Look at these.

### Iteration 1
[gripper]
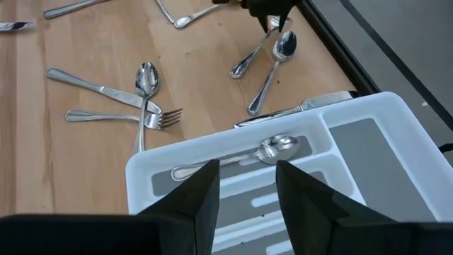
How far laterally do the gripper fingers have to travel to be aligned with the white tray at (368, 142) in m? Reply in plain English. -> 0.200 m to the right, approximately.

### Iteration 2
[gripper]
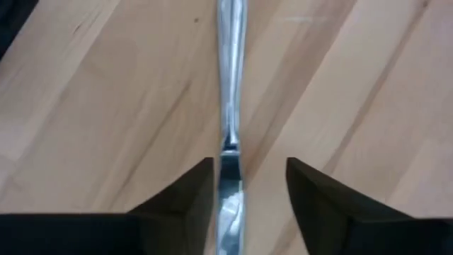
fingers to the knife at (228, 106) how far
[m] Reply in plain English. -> About 0.052 m straight-line.
